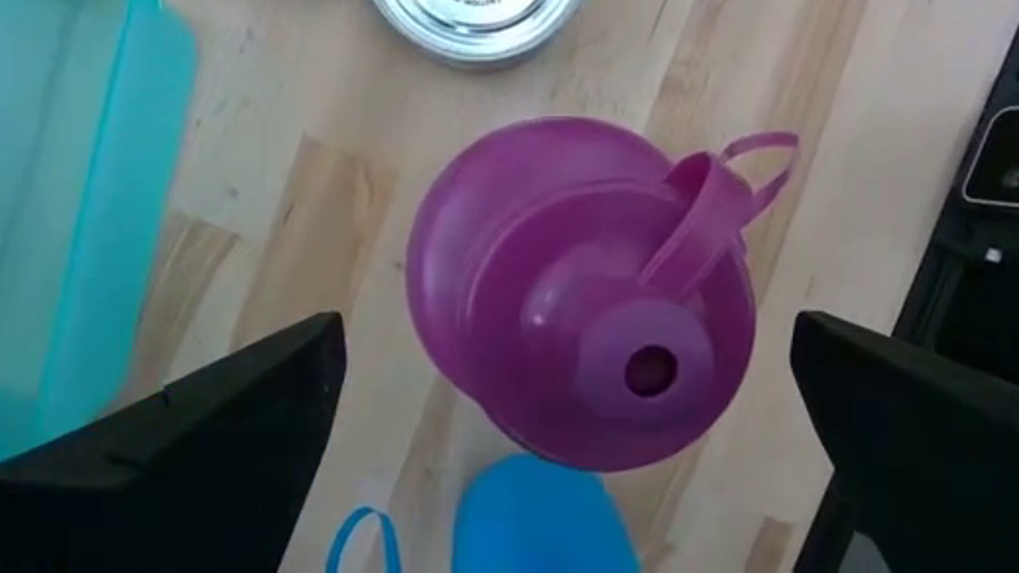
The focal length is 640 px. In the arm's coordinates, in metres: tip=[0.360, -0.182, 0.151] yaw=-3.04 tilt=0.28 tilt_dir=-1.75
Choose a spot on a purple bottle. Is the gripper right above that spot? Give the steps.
Purple bottle: pixel (579, 308)
Spot straight below the gripper: (574, 334)
Gap right in the picture ≈ -0.004 m
Gap up in the picture ≈ 0.010 m
Picture right, in the arm's axes = (cos(yaw), sin(yaw)) = (cos(-3.04), sin(-3.04)) = (-0.995, -0.101)
Picture up, in the arm's axes = (-sin(yaw), cos(yaw)) = (0.101, -0.995)
Move = gap right × picture right + gap up × picture up = -0.004 × (-0.995, -0.101) + 0.010 × (0.101, -0.995) = (0.005, -0.010) m
Target = tip + move = (0.360, -0.182) + (0.005, -0.010) = (0.365, -0.192) m
Distance to move = √(0.005² + (-0.010)²) = 0.011 m
Lined up (within 0.02 m)? 0.011 < 0.02, so yes
